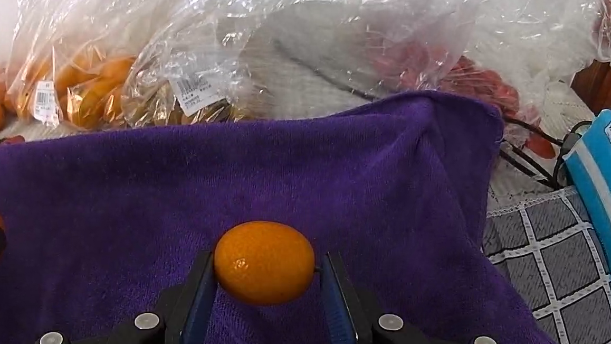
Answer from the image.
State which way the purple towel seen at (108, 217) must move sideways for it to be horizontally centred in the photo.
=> Right
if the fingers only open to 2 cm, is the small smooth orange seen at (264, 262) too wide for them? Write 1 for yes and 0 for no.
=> 1
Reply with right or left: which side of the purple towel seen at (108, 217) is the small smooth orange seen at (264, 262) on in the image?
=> Right
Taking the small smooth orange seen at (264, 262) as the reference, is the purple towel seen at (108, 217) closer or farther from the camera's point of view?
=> Farther
